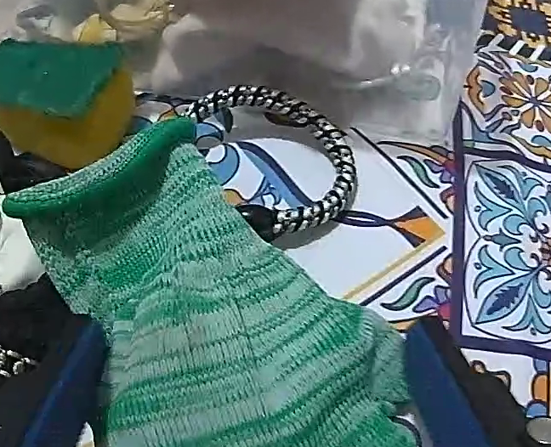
Operator: I want to know how far pixel (236,256) is from the camera. Say it as you would aloud.
Robot: twelve centimetres
Operator: distance from camera to the patterned bedspread at (548,246)? Say it as you would aloud.
Robot: fifteen centimetres
Operator: I need to know which of pixel (11,2) and the green knitted glove at (216,339) is farther from the camera.
Robot: pixel (11,2)
